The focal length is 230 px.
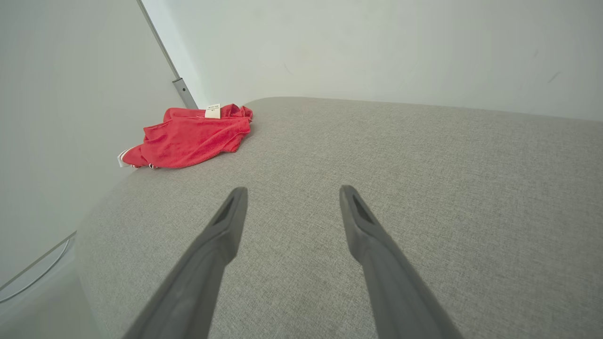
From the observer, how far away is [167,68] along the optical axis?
900 mm

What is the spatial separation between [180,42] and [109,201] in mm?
808

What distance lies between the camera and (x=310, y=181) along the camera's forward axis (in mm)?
250

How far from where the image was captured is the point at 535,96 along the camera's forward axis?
37.6cm

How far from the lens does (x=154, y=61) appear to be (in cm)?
86.0

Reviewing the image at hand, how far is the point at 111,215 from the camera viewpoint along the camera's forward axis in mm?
347

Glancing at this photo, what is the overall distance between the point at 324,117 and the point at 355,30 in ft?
0.886

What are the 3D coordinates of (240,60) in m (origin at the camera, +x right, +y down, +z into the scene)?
(-0.210, -0.427, 0.763)

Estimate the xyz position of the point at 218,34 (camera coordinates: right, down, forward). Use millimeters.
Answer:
(-280, -509, 750)

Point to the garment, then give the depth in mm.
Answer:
(188, 139), 379 mm

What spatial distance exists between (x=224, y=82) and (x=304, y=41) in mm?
433

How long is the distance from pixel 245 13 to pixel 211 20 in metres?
0.171

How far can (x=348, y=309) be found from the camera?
15.1cm

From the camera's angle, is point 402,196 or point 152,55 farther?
point 152,55

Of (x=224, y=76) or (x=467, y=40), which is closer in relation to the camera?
(x=467, y=40)

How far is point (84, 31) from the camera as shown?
0.683m

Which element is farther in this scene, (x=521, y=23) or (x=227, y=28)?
(x=227, y=28)

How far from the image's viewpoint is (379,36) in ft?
1.556
